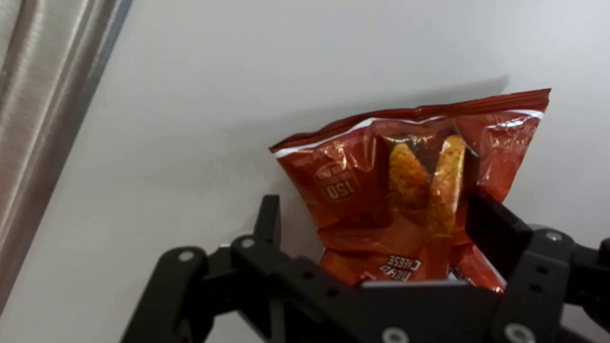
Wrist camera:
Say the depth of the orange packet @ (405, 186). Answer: roughly 15.0 cm
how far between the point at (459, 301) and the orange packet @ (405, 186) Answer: roughly 6.8 cm
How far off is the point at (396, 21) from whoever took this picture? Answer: roughly 15.7 cm
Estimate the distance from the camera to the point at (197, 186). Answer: roughly 19.0 cm
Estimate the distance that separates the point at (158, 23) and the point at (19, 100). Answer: roughly 7.5 cm
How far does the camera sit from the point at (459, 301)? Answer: roughly 8.7 cm
